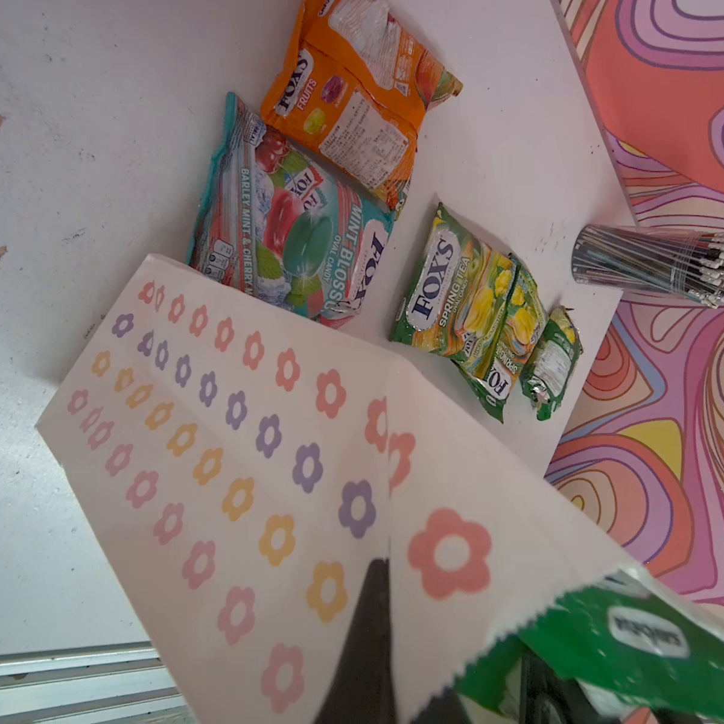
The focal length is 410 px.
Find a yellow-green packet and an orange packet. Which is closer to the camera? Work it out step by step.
Yellow-green packet: at (551, 363), depth ≈ 57.8 cm
Orange packet: at (358, 86), depth ≈ 28.5 cm
Comparison: 28.5 < 57.8
Closer to the camera: orange packet
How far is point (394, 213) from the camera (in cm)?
36.0
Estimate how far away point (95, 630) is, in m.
0.308
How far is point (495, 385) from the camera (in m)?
0.523
